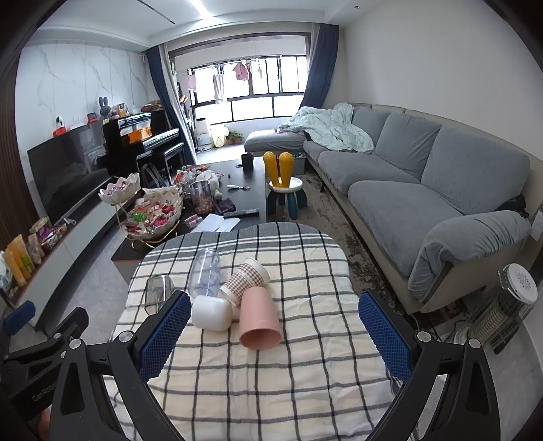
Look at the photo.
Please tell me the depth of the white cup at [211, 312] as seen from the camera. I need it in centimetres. 34.4 cm
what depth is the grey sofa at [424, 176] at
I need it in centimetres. 112.7 cm
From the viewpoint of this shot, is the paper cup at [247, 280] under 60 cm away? yes
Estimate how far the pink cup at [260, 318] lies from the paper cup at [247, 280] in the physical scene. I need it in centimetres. 10.4 cm
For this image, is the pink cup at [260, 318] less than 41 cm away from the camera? yes
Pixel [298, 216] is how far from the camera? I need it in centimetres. 161.7 cm
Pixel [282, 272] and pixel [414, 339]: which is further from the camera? pixel [282, 272]
